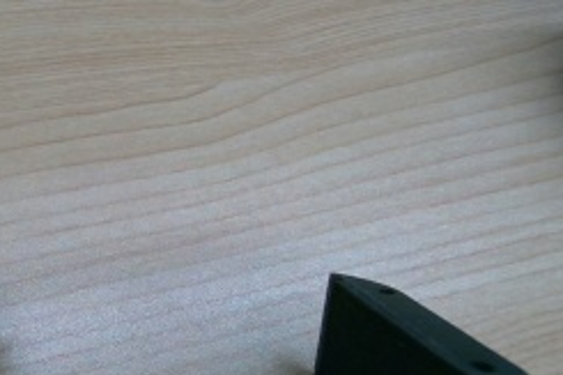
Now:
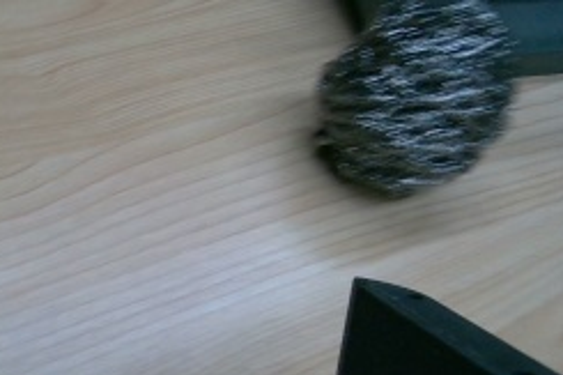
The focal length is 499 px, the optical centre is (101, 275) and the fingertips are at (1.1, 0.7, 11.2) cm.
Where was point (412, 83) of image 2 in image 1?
out of view
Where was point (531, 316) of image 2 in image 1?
out of view
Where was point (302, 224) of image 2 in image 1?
out of view
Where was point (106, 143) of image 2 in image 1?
[304, 69]
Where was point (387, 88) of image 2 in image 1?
out of view
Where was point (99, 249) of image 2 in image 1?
[303, 195]
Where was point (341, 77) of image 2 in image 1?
out of view
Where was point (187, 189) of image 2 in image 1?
[413, 132]
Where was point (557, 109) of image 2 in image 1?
out of view
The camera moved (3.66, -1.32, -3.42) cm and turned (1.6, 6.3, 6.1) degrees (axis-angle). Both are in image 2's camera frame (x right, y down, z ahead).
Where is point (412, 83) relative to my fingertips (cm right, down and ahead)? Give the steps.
Same point in image 1: out of view, so can't triangulate
Depth ~ 15.8 cm
Right of the camera ~ 10.0 cm
Down from the camera ~ -6.1 cm
From the fingertips = (right, down, depth) - fingertips = (10.0, -6.1, 15.8) - (1.1, 0.7, 11.2) = (8.9, -6.8, 4.6) cm
Would closing now pinch that exact spot? no
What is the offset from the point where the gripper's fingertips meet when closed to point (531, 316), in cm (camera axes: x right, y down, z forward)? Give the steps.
Same point in image 1: out of view, so can't triangulate
Depth ~ 16.5 cm
Right of the camera ~ 14.4 cm
Down from the camera ~ 1.4 cm
From the fingertips = (right, down, depth) - fingertips = (14.4, 1.4, 16.5) - (1.1, 0.7, 11.2) = (13.3, 0.7, 5.3) cm
Would closing now pinch that exact spot? no
